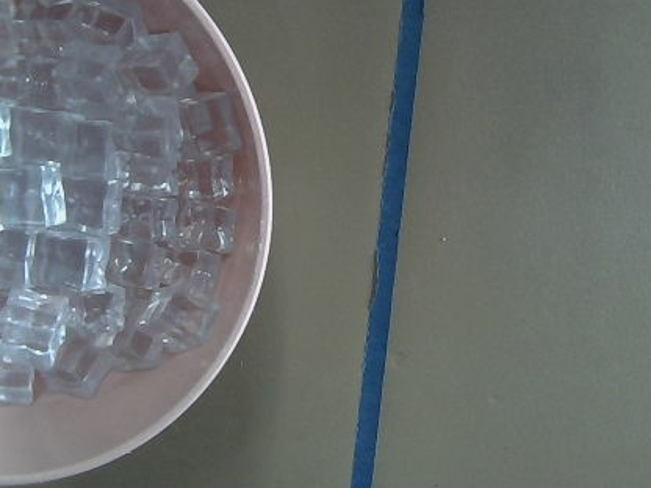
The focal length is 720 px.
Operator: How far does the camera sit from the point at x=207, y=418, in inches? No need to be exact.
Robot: ~14 in
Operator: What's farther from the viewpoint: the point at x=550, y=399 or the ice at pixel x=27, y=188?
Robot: the point at x=550, y=399
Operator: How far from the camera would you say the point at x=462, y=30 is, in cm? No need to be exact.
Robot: ~32 cm
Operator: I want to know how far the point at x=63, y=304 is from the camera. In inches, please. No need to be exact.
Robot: ~12 in
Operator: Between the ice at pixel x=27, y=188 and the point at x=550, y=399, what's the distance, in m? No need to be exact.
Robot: ~0.25 m
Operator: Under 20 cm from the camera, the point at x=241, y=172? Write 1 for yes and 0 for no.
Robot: 0
